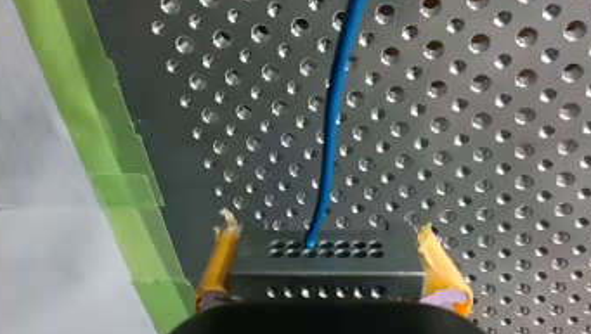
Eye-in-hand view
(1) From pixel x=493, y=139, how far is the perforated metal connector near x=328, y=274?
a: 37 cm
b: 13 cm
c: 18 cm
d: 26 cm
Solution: c
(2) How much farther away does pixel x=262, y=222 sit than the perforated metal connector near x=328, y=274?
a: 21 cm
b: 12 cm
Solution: a
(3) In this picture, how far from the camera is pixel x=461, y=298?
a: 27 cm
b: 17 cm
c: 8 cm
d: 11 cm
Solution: d
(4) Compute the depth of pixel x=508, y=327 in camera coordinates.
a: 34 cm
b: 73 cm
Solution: a
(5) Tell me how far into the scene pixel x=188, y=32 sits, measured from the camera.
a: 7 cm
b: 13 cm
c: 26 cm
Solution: c
